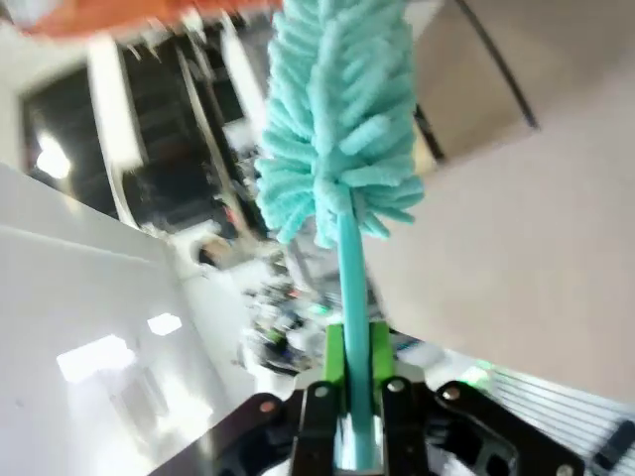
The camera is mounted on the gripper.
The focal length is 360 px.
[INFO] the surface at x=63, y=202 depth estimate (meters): 2.77
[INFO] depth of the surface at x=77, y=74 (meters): 4.72
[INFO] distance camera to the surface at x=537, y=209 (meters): 0.39
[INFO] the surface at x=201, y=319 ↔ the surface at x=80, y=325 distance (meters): 4.23
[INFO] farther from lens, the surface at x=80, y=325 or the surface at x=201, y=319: surface at x=201, y=319
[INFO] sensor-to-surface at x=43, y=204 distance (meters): 2.37
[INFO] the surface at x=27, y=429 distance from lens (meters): 1.28
